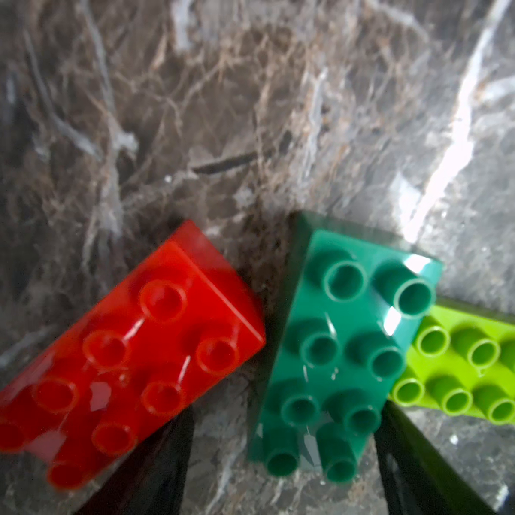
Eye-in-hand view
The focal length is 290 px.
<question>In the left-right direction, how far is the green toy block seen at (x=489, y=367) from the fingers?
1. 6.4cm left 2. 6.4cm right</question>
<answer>2</answer>
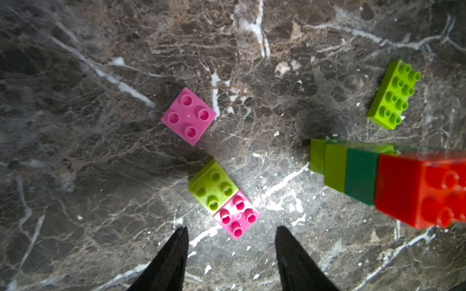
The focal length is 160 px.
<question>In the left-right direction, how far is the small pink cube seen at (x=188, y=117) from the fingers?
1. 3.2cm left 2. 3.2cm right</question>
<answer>1</answer>
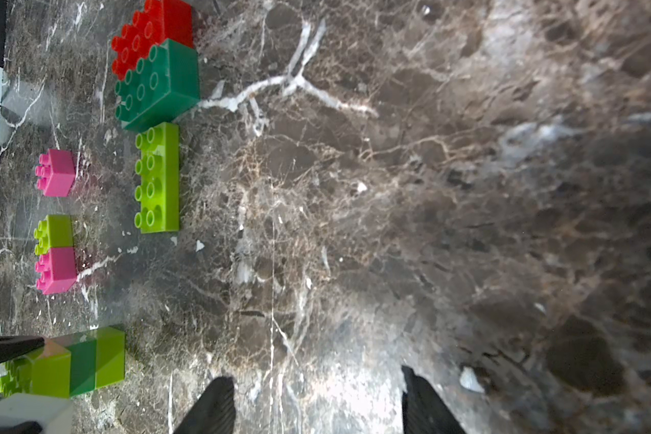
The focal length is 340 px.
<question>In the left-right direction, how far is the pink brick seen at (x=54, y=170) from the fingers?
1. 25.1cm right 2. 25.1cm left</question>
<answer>2</answer>
